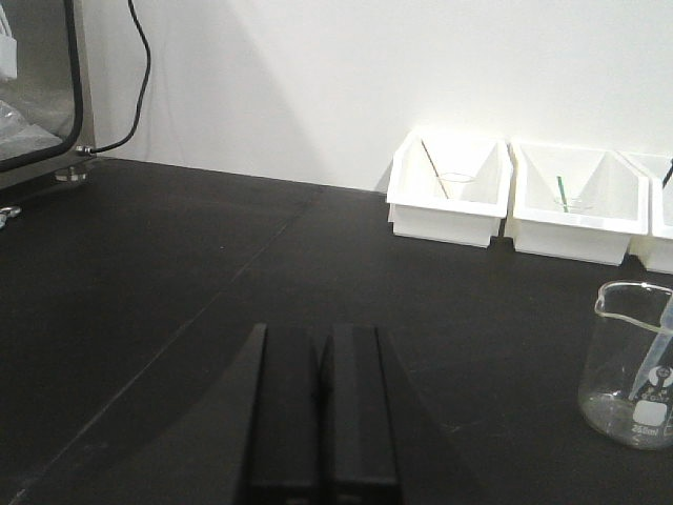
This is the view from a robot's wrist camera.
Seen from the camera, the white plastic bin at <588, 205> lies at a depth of 82.4 cm.
